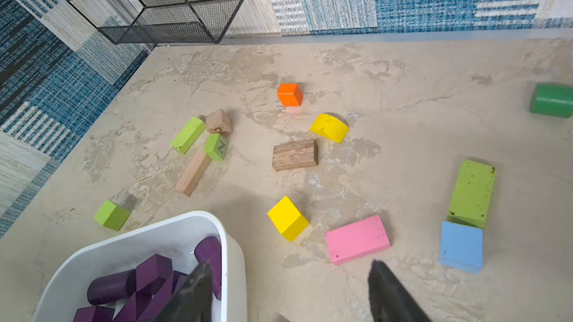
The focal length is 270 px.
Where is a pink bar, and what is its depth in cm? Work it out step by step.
Location: (358, 240)
Opposite edges: (328, 250), (384, 230)
Size in pixels = sqrt((384 - 328)^2 + (250 - 230)^2) = 59 px
Real size: about 6.1 cm
Distance from the camera = focal length * real size / size in pixels = 270 * 6.1 / 59 = 27.9 cm
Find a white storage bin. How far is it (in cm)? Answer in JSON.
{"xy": [171, 238], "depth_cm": 33.9}
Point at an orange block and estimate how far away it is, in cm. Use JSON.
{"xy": [288, 92], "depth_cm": 41.1}
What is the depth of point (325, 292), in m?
0.28
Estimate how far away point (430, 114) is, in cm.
34.2
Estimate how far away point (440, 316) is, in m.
0.23
